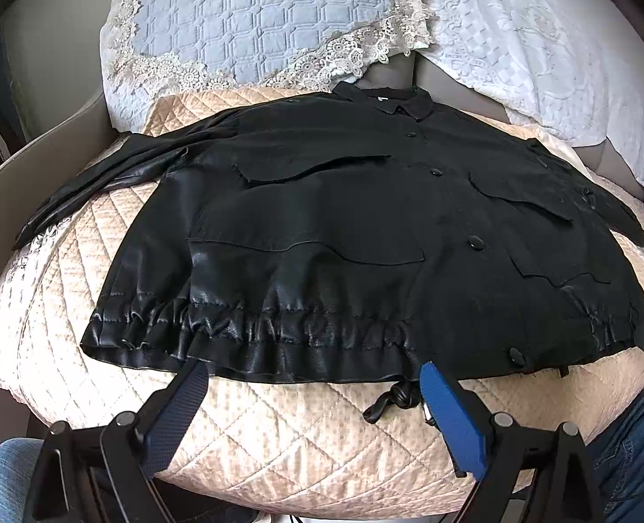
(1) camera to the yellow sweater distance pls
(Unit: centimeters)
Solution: yellow sweater not visible
(2) Give a pixel on a knotted drawcord, and its distance along the optical axis in centimeters.
Solution: (390, 401), 12.4 centimeters
(3) What is the distance between the camera and point (482, 304), in centimeters?
Solution: 15.6
